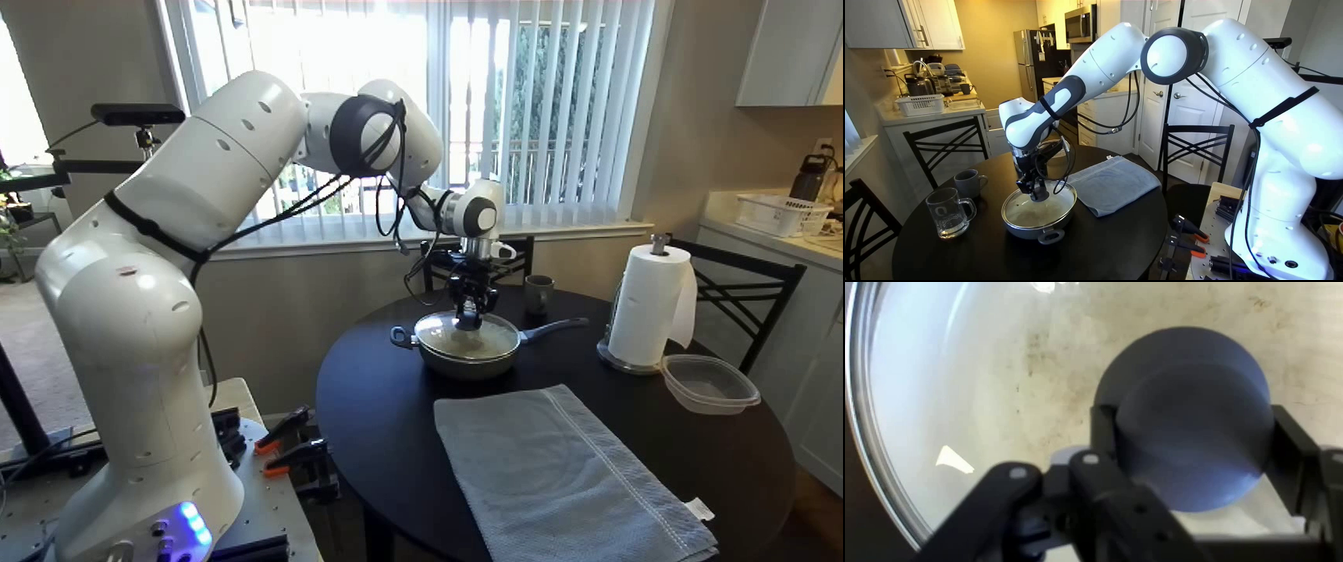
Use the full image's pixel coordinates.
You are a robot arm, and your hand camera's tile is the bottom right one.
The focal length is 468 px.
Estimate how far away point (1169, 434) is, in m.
0.150
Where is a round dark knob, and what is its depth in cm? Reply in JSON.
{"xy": [1193, 426], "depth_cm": 14.9}
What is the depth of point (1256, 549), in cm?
9.5
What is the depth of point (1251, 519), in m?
0.226
